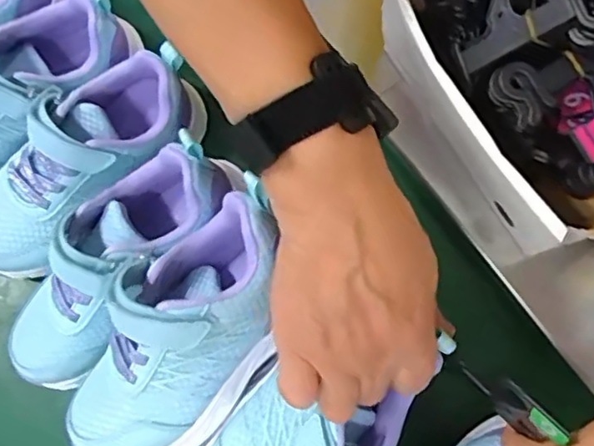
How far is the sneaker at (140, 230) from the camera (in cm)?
35.4
